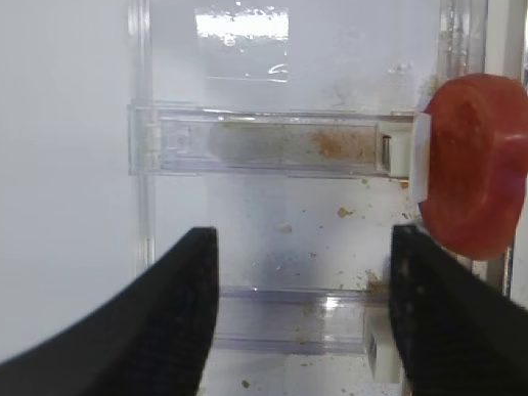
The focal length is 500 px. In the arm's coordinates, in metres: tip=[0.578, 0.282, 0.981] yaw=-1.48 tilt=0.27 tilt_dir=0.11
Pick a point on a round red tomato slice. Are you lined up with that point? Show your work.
Round red tomato slice: pixel (482, 144)
Spot straight below the gripper: (301, 168)
Gap right in the picture ≈ 0.074 m
Gap up in the picture ≈ 0.019 m
Picture right, in the arm's axes = (cos(yaw), sin(yaw)) = (cos(-1.48), sin(-1.48)) = (0.091, -0.996)
Picture up, in the arm's axes = (-sin(yaw), cos(yaw)) = (0.996, 0.091)
Move = gap right * picture right + gap up * picture up = 0.074 * (0.091, -0.996) + 0.019 * (0.996, 0.091) = (0.026, -0.072) m
New position = tip + move = (0.578, 0.282) + (0.026, -0.072) = (0.604, 0.210) m
Distance to move = sqrt(0.026^2 + (-0.072)^2) = 0.077 m
Lined up (within 0.02 m)? 0.077 >= 0.02, so no
